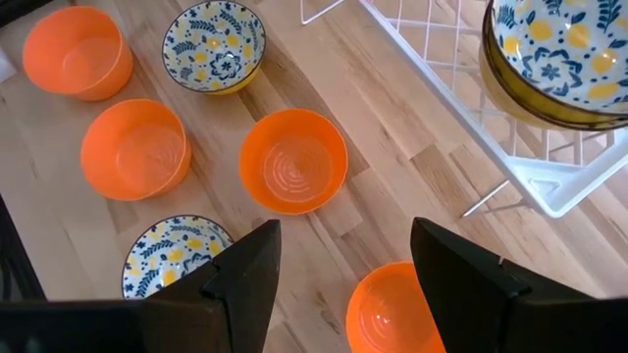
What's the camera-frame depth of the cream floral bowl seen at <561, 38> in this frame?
230 mm
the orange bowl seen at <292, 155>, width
121 mm
